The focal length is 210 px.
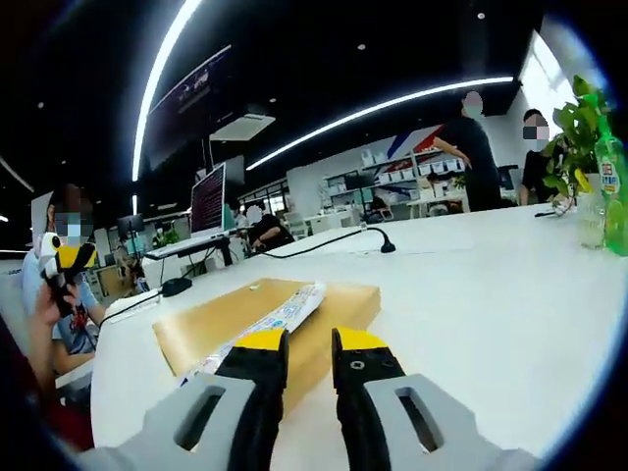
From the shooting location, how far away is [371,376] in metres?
0.06

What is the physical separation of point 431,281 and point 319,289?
0.17 meters

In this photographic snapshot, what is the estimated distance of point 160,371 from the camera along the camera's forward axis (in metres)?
0.14

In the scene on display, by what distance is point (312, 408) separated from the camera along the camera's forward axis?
10.3cm

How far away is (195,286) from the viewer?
1.628 ft

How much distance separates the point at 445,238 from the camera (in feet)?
1.47

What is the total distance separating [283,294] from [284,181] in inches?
230.90

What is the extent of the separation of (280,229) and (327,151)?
3669 mm

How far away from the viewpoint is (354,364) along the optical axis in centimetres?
6.9

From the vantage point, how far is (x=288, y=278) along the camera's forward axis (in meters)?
0.44

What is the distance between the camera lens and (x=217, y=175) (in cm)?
67.2

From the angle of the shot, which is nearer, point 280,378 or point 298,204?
point 280,378

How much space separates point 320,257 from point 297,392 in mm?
466

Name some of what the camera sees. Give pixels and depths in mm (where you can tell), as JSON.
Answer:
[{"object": "small board", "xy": [201, 327], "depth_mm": 194}, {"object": "green bottle", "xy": [613, 197]}, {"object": "black cable", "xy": [325, 242]}, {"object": "white table", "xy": [471, 294], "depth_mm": 183}, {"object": "plant", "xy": [574, 113]}, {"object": "toothpaste", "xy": [263, 321]}]

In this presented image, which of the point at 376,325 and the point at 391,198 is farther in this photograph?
the point at 391,198

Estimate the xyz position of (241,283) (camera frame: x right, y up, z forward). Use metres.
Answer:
(-0.164, -0.113, 0.461)

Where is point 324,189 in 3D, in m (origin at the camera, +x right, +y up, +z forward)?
(0.357, 1.241, 5.572)

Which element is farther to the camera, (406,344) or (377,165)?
(377,165)
